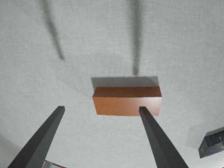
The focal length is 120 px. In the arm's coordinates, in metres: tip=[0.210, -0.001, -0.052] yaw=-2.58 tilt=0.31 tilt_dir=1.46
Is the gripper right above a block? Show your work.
Block: pixel (126, 100)
Where the gripper would land: (108, 86)
Offset right in the image ≈ 0.026 m
Offset up in the image ≈ -0.002 m
Image right, in the arm's axes = (cos(yaw), sin(yaw)) = (cos(-2.58), sin(-2.58)) = (-0.846, -0.533)
Image up, in the arm's axes = (-sin(yaw), cos(yaw)) = (0.533, -0.846)
Move = offset right · image right + offset up · image up = 0.026 · (-0.846, -0.533) + (-0.002) · (0.533, -0.846) = (-0.023, -0.012) m
Goal = tip + move = (0.210, -0.001) + (-0.023, -0.012) = (0.187, -0.013) m
Length of the move = √((-0.023)² + (-0.012)²) = 0.026 m
Lined up (within 0.02 m)? 0.026 ≥ 0.02, so no
